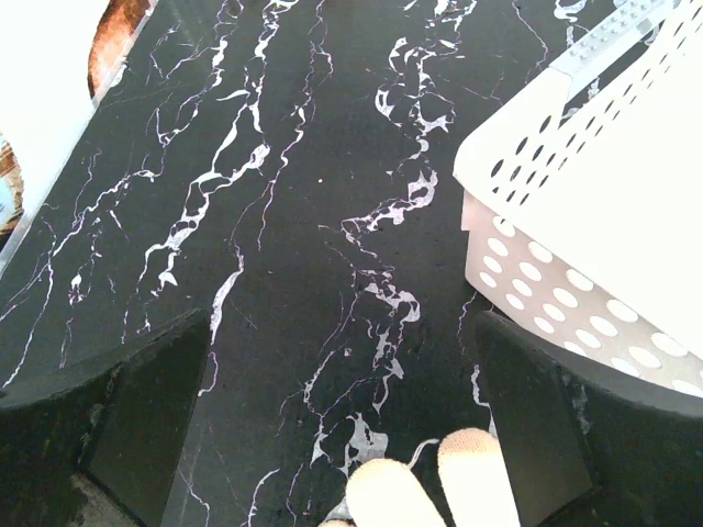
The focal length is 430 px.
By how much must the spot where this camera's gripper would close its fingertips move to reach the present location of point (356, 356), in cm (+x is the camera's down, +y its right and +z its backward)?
(2.4, 0.7, -5.7)

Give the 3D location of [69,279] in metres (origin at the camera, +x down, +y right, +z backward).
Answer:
(0.007, -0.161, -0.251)

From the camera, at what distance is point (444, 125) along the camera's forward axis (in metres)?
0.266

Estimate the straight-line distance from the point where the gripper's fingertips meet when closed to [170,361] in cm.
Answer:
5.7

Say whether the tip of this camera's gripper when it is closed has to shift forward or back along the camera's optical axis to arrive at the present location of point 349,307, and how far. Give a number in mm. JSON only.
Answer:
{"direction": "forward", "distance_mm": 69}

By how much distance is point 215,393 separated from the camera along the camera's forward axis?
0.682ft

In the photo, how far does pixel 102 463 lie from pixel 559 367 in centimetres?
9.7

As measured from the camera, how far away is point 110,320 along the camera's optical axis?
0.235m

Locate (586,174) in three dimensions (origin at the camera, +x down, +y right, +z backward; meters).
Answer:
(-0.050, 0.129, -0.227)

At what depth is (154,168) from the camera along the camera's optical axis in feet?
0.930

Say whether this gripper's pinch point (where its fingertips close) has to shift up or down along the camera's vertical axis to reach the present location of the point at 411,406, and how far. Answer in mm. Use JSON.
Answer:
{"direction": "down", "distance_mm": 44}

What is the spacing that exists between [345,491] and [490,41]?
294mm

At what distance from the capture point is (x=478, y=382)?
19.3cm

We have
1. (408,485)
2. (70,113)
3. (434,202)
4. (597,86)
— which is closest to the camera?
(408,485)

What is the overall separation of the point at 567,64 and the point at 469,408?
5.72 inches

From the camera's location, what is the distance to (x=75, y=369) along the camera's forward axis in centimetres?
9.3

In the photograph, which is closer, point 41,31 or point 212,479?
point 212,479

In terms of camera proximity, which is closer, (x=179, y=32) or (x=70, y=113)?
(x=179, y=32)

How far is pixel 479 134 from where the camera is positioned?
152 mm

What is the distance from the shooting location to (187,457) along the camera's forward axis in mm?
196

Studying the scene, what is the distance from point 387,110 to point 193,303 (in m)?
0.170

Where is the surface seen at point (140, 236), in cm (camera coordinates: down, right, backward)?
(-1.9, -12.2, -25.8)

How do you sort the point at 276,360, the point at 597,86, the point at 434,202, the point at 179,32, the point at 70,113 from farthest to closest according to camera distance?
1. the point at 70,113
2. the point at 179,32
3. the point at 597,86
4. the point at 434,202
5. the point at 276,360

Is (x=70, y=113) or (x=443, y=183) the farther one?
(x=70, y=113)

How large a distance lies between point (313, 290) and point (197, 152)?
0.134 metres

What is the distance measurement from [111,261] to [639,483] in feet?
0.867

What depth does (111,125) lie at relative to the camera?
1.016 ft
